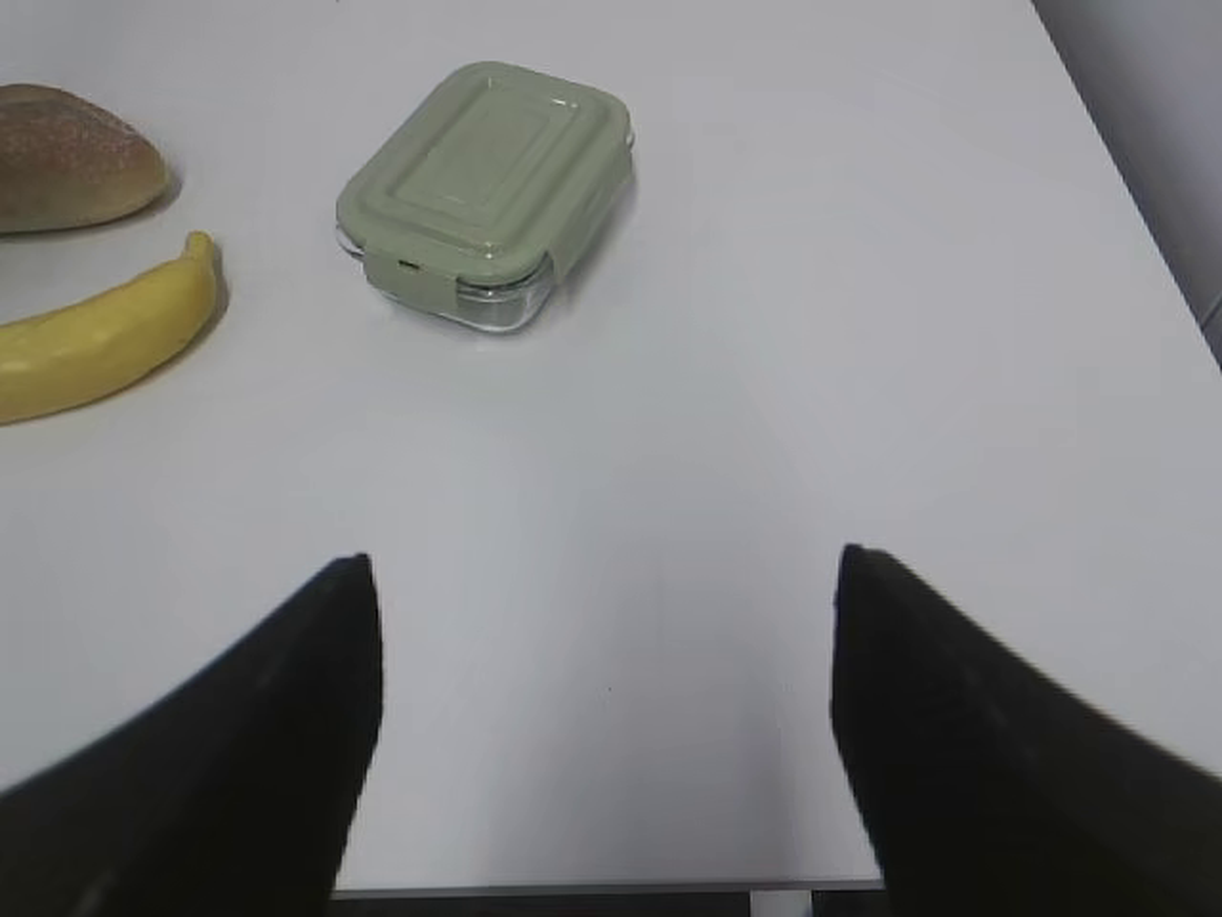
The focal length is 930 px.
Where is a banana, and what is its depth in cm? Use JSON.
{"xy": [65, 358], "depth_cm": 39.2}
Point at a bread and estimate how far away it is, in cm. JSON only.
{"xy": [79, 167], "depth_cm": 44.9}
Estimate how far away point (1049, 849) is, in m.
0.068
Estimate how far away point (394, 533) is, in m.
0.379
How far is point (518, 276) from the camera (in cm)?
39.4
